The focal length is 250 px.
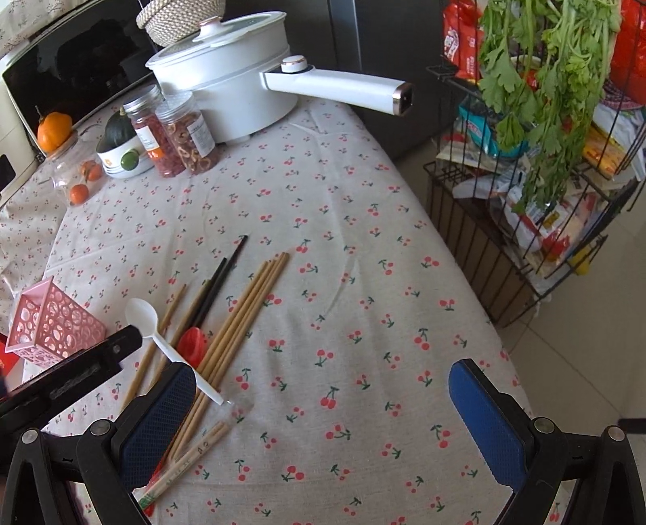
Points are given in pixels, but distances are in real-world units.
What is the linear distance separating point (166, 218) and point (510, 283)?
0.51 meters

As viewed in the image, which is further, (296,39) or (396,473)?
(296,39)

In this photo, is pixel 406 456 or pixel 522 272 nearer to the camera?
pixel 406 456

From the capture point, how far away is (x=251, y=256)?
1.006 feet

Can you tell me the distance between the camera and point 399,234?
29.2 cm

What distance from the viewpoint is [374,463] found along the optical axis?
17.7 cm

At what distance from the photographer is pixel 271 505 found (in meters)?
0.17

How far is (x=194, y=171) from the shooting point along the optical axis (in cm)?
40.7

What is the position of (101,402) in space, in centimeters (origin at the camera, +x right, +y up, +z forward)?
(-23.7, -13.8, 22.8)

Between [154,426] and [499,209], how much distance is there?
45.8cm

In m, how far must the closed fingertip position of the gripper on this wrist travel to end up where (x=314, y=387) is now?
0.11

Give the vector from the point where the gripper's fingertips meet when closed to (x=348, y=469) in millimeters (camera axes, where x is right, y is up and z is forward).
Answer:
(16, -103, 48)

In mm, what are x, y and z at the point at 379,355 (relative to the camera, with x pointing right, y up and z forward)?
(44, -66, 227)

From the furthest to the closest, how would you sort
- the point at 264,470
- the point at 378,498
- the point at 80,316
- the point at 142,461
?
1. the point at 80,316
2. the point at 264,470
3. the point at 378,498
4. the point at 142,461

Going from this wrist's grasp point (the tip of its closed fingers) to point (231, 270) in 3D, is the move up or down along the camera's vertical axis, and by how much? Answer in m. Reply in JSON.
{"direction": "up", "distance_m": 0.038}

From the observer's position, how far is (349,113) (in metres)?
0.45

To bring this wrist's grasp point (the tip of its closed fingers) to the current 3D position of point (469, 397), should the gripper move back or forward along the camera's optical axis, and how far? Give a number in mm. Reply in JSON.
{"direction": "back", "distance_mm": 40}

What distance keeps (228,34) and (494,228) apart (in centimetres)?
47.4

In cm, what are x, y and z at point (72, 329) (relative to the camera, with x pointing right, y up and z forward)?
(-26.0, -5.9, 22.1)

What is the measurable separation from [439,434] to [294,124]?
1.517 ft

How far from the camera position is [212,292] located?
0.28 metres

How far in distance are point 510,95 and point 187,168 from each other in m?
0.43

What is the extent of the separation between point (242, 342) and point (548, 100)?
329 millimetres

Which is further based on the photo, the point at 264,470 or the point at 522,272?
the point at 522,272

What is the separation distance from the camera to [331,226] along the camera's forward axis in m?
0.31

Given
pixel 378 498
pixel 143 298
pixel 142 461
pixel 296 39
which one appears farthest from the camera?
pixel 296 39

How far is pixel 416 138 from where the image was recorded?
0.79 meters
